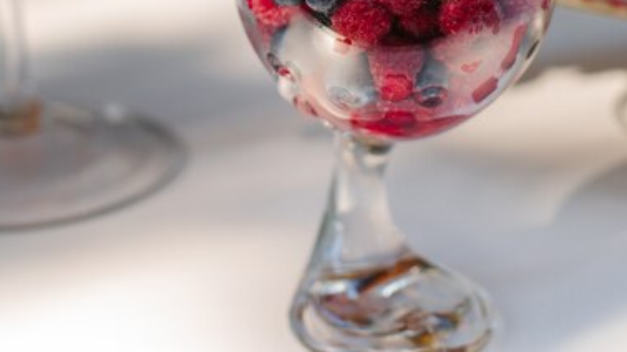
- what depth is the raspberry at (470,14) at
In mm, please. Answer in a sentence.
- As far as I can tell, the raspberry at (470,14) is 682 mm from the camera.
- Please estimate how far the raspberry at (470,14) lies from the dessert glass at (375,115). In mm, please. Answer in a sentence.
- In the real scene, the raspberry at (470,14) and the dessert glass at (375,115) are separated by 47 mm, point to point.
